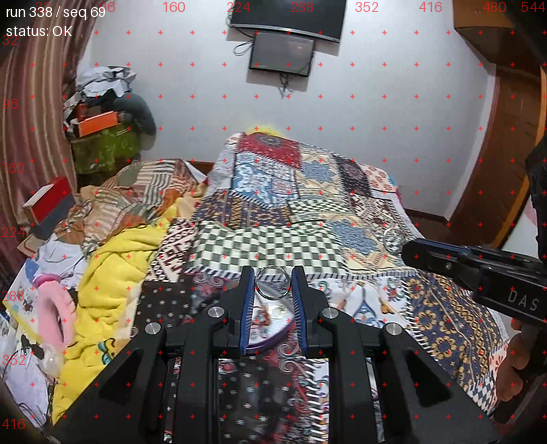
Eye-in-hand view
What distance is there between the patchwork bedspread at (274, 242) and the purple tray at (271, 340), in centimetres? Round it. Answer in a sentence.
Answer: The direct distance between the patchwork bedspread at (274, 242) and the purple tray at (271, 340) works out to 18 cm.
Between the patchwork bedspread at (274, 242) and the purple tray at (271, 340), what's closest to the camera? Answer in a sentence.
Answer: Between the patchwork bedspread at (274, 242) and the purple tray at (271, 340), the one more in the foreground is the purple tray.
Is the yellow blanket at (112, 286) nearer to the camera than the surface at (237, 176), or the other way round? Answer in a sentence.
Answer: Of the surface at (237, 176) and the yellow blanket at (112, 286), nearest the camera position is the yellow blanket at (112, 286).
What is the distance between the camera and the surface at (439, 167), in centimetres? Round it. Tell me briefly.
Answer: The surface at (439, 167) is at a depth of 151 cm.
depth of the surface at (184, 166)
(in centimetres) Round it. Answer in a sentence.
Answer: Measured from the camera, the surface at (184, 166) is 90 cm away.
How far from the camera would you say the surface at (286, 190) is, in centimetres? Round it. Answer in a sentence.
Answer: The camera sees the surface at (286, 190) at a depth of 65 cm.
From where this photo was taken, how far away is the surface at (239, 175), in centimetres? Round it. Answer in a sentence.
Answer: Seen from the camera, the surface at (239, 175) lies at a depth of 59 cm.
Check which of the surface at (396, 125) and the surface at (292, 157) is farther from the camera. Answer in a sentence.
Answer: Comparing how far the surface at (396, 125) and the surface at (292, 157) are from the camera, the farther is the surface at (396, 125).
